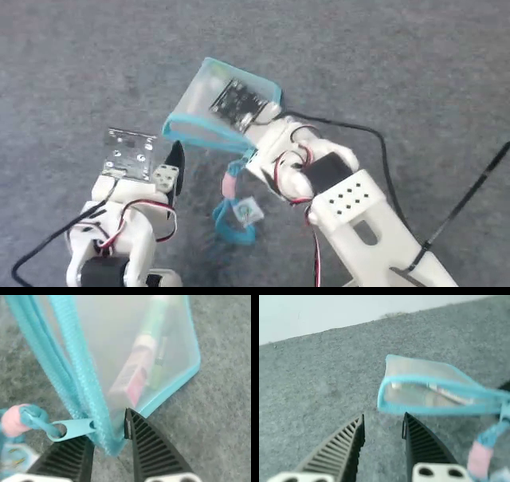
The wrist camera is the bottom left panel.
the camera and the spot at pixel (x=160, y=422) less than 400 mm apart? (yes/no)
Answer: yes
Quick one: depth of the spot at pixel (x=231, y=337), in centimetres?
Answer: 27.2
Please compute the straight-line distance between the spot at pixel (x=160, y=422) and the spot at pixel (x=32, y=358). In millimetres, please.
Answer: 157
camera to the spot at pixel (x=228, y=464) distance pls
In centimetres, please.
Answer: 24.6
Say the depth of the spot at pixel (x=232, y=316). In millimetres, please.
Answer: 278
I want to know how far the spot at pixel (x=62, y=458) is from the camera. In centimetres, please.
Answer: 8.9
